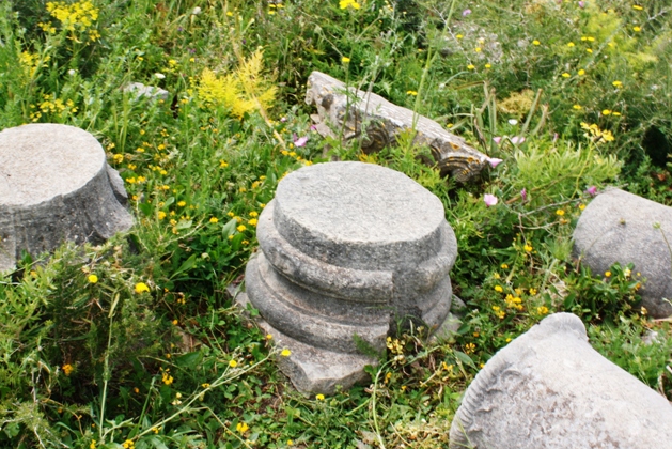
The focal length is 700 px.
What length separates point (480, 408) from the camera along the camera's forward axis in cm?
253

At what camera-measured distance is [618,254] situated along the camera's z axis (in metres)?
3.44

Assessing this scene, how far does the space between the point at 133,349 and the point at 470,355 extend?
4.82ft

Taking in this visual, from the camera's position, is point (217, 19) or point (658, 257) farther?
point (217, 19)

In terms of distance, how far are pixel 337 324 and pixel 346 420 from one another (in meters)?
0.39

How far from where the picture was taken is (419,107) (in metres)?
4.39

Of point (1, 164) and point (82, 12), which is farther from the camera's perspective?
point (82, 12)

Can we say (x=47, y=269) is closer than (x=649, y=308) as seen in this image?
Yes

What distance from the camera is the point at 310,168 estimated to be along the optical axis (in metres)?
3.30

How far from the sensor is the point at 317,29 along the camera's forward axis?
488 centimetres

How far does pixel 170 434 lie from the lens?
262 cm

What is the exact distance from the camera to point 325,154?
3983 millimetres

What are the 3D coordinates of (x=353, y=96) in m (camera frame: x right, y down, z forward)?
(0.10, -0.72, 3.96)

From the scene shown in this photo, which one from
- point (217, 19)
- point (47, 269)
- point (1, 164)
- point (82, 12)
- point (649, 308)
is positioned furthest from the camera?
point (217, 19)

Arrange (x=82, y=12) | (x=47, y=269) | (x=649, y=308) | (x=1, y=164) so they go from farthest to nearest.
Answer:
(x=82, y=12)
(x=649, y=308)
(x=1, y=164)
(x=47, y=269)

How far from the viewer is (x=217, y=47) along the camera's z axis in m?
4.75

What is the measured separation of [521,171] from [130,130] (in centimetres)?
213

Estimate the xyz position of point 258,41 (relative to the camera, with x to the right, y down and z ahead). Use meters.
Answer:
(-0.55, -1.30, 4.95)

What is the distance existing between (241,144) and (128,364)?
1.54 meters

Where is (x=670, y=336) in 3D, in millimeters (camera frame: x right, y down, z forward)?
(1429, 477, 3046)

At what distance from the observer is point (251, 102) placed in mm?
4114

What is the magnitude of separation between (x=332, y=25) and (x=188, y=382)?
3.03 meters

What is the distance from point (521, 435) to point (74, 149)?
2.13 m
